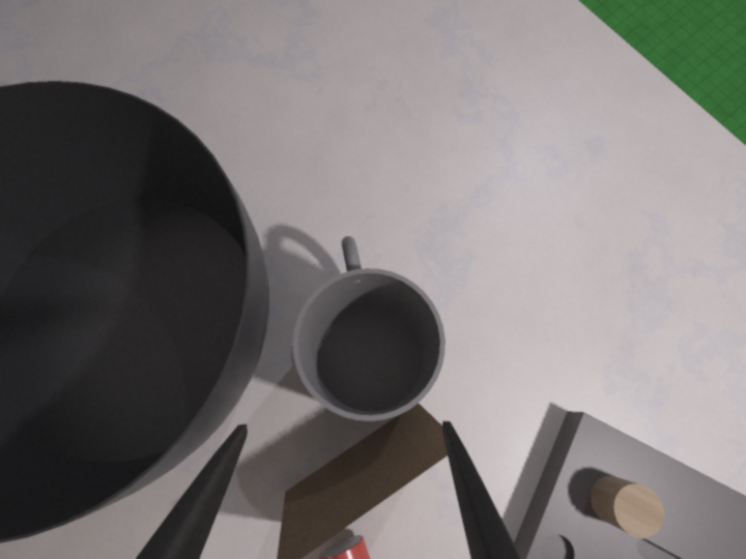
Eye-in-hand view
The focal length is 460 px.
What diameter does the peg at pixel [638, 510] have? 0.03 meters
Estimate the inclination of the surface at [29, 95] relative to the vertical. 0°
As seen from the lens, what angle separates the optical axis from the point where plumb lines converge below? 15°
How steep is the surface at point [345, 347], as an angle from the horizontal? 0°
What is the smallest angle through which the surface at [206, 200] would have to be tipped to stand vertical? 20°
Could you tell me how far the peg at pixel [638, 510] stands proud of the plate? 0.03 meters
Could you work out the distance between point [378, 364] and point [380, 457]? 0.08 meters
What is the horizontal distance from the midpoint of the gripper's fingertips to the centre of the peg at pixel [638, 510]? 0.18 meters
